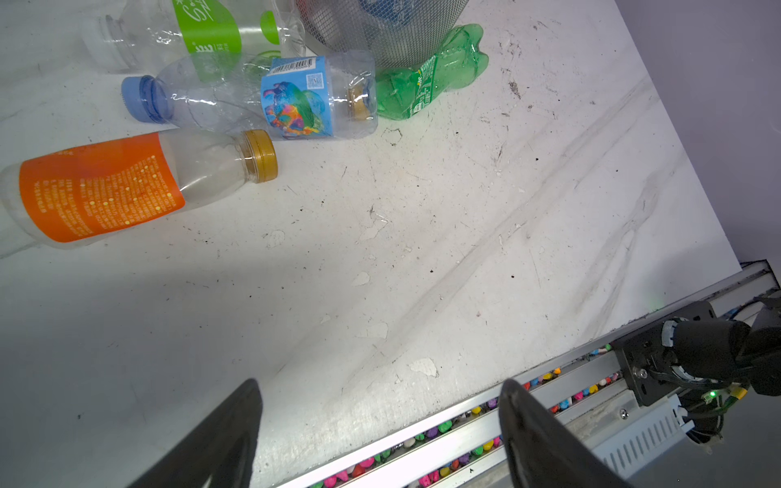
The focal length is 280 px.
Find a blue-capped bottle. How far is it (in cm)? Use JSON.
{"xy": [294, 97], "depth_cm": 19.9}
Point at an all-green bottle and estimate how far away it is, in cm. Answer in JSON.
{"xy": [408, 88], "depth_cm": 27.2}
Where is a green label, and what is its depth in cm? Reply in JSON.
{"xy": [207, 24], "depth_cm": 21.5}
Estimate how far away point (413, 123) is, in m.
0.324
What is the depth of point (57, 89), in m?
0.227
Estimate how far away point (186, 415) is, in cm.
19.9
